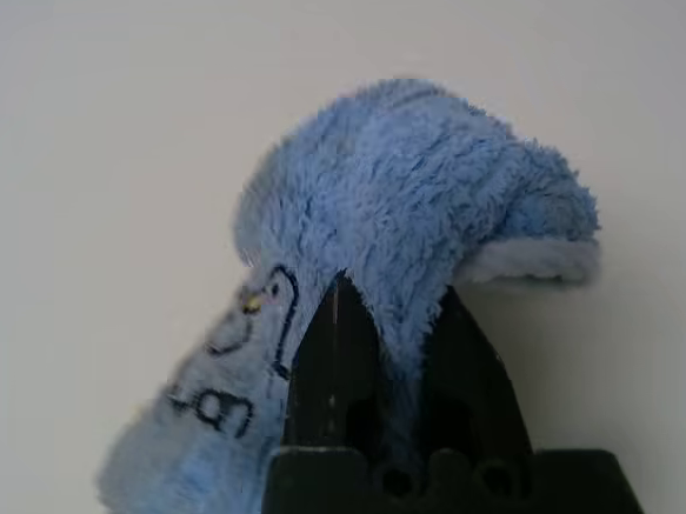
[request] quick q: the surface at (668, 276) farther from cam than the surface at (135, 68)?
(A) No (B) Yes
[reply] (A)
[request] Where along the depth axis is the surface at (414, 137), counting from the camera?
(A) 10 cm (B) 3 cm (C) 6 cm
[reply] (A)
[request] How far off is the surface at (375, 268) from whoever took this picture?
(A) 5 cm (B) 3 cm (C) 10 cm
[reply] (C)
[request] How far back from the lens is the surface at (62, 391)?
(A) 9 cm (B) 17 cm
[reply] (B)
